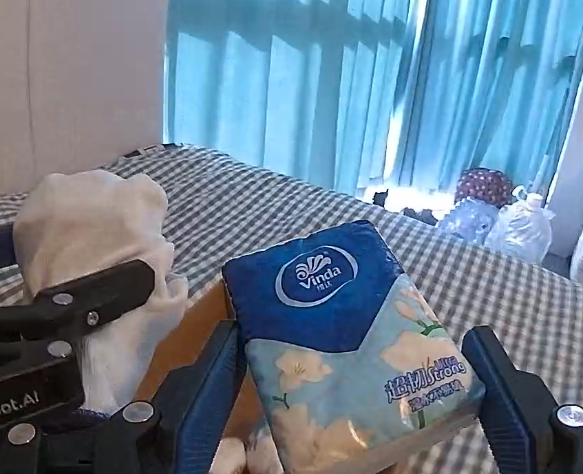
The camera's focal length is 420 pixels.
deeper object, the surface at (67, 165) vs the surface at (111, 256) = The surface at (67, 165)
the surface at (272, 346) camera depth = 10 cm
the surface at (90, 329) distance from viewpoint = 13 cm
distance between the surface at (363, 54) and the surface at (111, 256) = 175 cm
front-most of the surface at (334, 435), the surface at (496, 71) = The surface at (334, 435)
